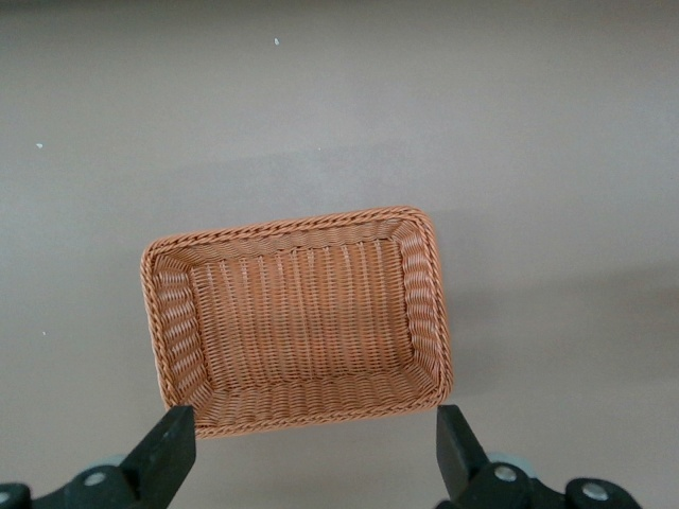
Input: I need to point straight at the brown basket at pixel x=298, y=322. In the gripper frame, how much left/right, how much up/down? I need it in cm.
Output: The gripper should go 4.7 centimeters to the left and 5.2 centimeters down.
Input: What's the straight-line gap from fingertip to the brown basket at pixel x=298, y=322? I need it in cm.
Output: I estimate 37.1 centimeters.
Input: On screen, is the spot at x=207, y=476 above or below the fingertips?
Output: The spot at x=207, y=476 appears below the fingertips in the image.
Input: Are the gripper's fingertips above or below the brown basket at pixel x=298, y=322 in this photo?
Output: In the photo, the gripper's fingertips are below the brown basket at pixel x=298, y=322.
